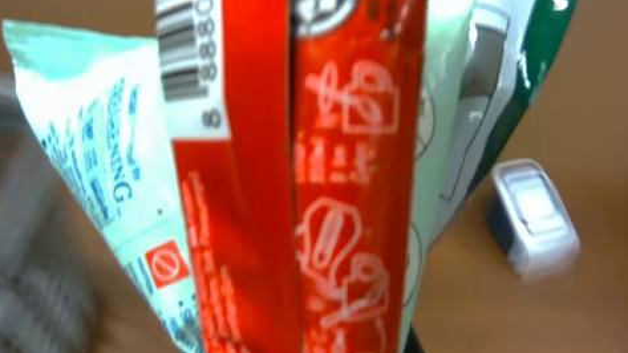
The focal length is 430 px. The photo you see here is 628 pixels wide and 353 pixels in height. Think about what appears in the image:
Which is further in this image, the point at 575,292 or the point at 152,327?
the point at 575,292

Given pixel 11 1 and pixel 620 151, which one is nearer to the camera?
pixel 11 1

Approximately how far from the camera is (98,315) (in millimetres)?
527

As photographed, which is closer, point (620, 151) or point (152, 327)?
point (152, 327)

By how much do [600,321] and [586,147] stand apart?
0.809 feet

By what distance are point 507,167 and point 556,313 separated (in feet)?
0.72

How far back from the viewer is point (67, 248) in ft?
1.55

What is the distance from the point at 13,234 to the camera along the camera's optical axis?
43.7 centimetres

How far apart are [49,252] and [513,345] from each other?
56.3cm

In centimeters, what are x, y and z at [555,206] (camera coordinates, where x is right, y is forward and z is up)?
(34.3, 60.7, -4.2)

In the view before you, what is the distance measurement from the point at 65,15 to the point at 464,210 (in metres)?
0.62

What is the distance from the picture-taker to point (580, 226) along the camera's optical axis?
692 mm

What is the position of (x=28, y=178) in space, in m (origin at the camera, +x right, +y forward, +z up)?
(-0.266, 0.401, -0.002)

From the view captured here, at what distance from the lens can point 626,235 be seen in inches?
27.10

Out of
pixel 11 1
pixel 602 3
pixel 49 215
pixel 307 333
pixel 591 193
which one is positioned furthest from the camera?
pixel 591 193

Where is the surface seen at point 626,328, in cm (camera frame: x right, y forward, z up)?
(42.1, 57.8, -20.5)

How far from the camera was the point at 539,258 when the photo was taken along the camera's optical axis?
1.940 ft

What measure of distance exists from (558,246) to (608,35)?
0.895 feet

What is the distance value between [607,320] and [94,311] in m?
0.67

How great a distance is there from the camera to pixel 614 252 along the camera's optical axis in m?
0.66

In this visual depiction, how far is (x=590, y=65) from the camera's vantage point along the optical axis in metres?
0.53

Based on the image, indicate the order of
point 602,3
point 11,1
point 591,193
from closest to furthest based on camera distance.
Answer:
1. point 602,3
2. point 11,1
3. point 591,193

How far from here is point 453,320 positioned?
56.4 centimetres
